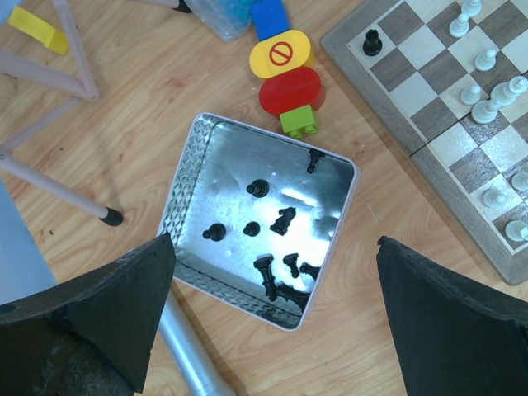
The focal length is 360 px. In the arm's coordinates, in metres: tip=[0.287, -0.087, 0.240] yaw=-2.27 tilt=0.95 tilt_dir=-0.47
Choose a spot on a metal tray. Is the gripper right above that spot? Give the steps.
Metal tray: pixel (234, 153)
Going straight down, the gripper lands at: (336, 226)
Offset right in the image ≈ -0.117 m
Offset up in the image ≈ 0.075 m
Image right, in the arm's axes = (cos(yaw), sin(yaw)) = (cos(-2.27), sin(-2.27)) = (-0.644, -0.765)
Image up, in the arm's axes = (-sin(yaw), cos(yaw)) = (0.765, -0.644)
Move = offset right × image right + offset up × image up = -0.117 × (-0.644, -0.765) + 0.075 × (0.765, -0.644) = (0.133, 0.041) m
New position = tip + move = (0.287, -0.087) + (0.133, 0.041) = (0.420, -0.046) m
Distance to move = √(0.133² + 0.041²) = 0.139 m
Lined up (within 0.02 m)? 0.139 ≥ 0.02, so no
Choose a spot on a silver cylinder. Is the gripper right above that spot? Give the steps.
Silver cylinder: pixel (205, 381)
Going straight down, the gripper lands at: (336, 226)
Offset right in the image ≈ -0.135 m
Offset up in the image ≈ -0.169 m
Image right, in the arm's axes = (cos(yaw), sin(yaw)) = (cos(-2.27), sin(-2.27)) = (-0.644, -0.765)
Image up, in the arm's axes = (-sin(yaw), cos(yaw)) = (0.765, -0.644)
Move = offset right × image right + offset up × image up = -0.135 × (-0.644, -0.765) + (-0.169) × (0.765, -0.644) = (-0.042, 0.212) m
New position = tip + move = (0.287, -0.087) + (-0.042, 0.212) = (0.245, 0.125) m
Distance to move = √((-0.042)² + 0.212²) = 0.216 m
Lined up (within 0.02 m)? 0.216 ≥ 0.02, so no
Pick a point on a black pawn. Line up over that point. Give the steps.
Black pawn: pixel (373, 41)
Going straight down, the gripper lands at: (336, 226)
Offset right in the image ≈ 0.032 m
Offset up in the image ≈ 0.167 m
Image right, in the arm's axes = (cos(yaw), sin(yaw)) = (cos(-2.27), sin(-2.27)) = (-0.644, -0.765)
Image up, in the arm's axes = (-sin(yaw), cos(yaw)) = (0.765, -0.644)
Move = offset right × image right + offset up × image up = 0.032 × (-0.644, -0.765) + 0.167 × (0.765, -0.644) = (0.107, -0.132) m
New position = tip + move = (0.287, -0.087) + (0.107, -0.132) = (0.394, -0.219) m
Distance to move = √(0.107² + (-0.132)²) = 0.170 m
Lined up already (within 0.02 m)? 0.170 ≥ 0.02, so no
